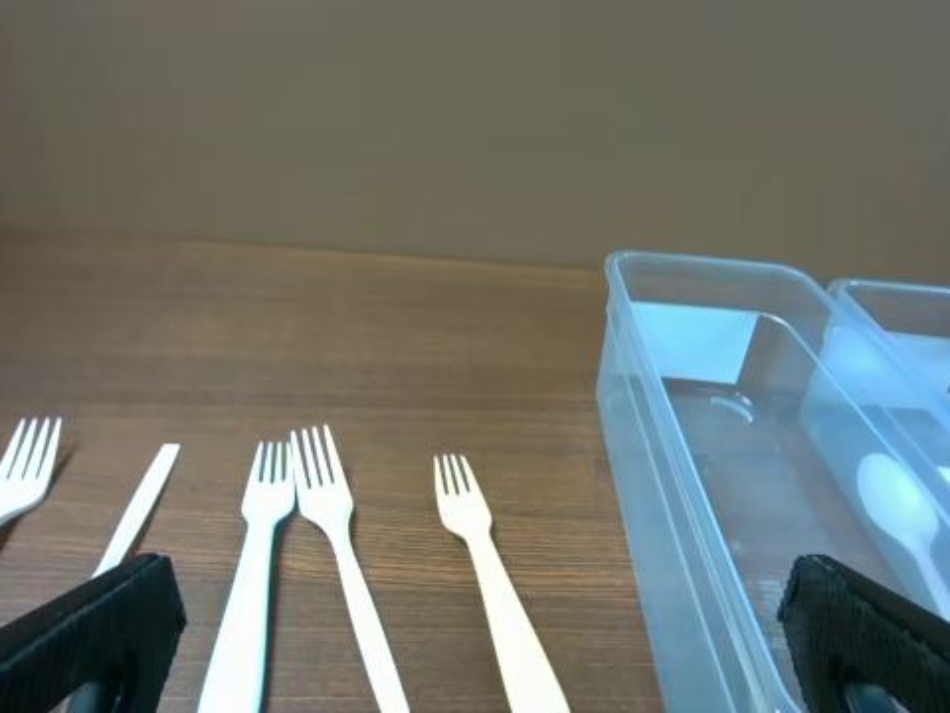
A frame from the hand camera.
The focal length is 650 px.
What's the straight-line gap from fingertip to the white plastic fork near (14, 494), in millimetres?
approx. 333 millimetres
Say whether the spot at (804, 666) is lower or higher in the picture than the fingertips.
lower
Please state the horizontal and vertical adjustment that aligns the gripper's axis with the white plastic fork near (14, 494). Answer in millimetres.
left: 240 millimetres, down: 132 millimetres
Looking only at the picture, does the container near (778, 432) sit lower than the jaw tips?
no
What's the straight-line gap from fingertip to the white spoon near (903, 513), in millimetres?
approx. 325 millimetres
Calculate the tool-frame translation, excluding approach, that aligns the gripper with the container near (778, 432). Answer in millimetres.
right: 193 millimetres, down: 159 millimetres
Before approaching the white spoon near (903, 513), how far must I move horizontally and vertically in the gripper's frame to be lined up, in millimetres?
right: 217 millimetres, down: 147 millimetres
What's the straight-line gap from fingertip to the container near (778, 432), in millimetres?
approx. 383 millimetres
